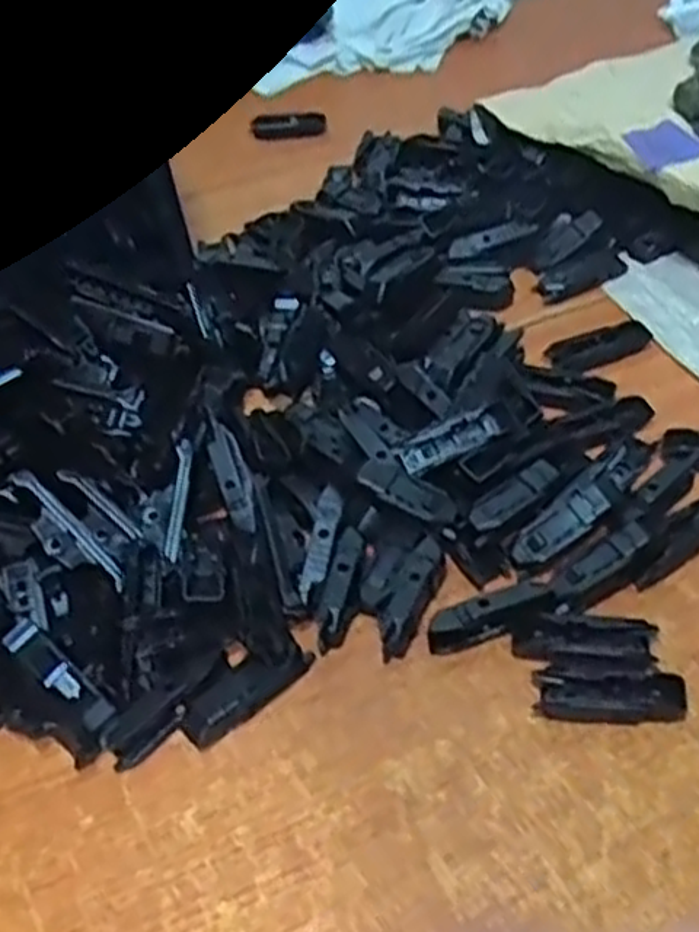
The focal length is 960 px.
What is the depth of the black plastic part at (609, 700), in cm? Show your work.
Endpoints: (538, 698), (687, 699)
Real size: about 6.8 cm
Apparent size = sqrt((687 - 538)^2 + (699 - 698)^2) = 149 px
Depth = focal length * real size / apparent size = 960 * 6.8 / 149 = 43.8 cm
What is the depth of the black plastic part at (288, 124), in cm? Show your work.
Endpoints: (249, 128), (327, 123)
Real size: about 6.8 cm
Apparent size = sqrt((327 - 249)^2 + (128 - 123)^2) = 78 px
Depth = focal length * real size / apparent size = 960 * 6.8 / 78 = 83.7 cm
